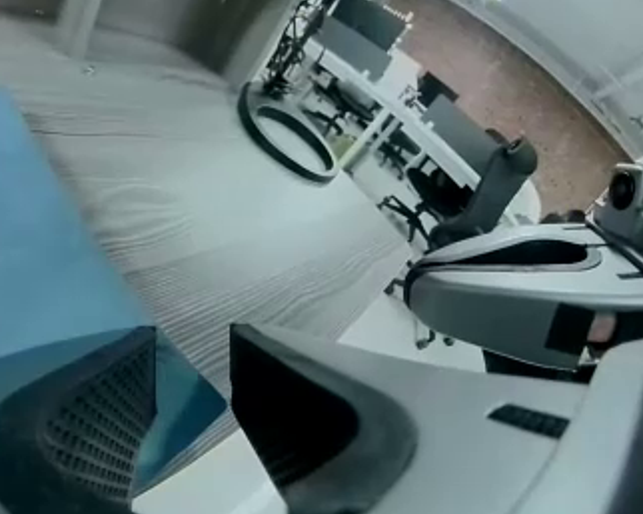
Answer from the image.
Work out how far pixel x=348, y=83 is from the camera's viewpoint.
The camera is 2.670 metres from pixel x=348, y=83.
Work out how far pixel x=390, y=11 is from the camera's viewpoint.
The camera is 1.785 metres from pixel x=390, y=11.
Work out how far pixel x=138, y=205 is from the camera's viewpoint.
The camera is 0.157 metres from pixel x=138, y=205.
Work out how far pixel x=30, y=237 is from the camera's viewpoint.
The camera is 0.099 metres from pixel x=30, y=237.
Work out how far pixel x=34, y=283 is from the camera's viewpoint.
The camera is 0.097 metres from pixel x=34, y=283.
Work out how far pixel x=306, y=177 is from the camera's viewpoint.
The camera is 0.344 metres from pixel x=306, y=177.
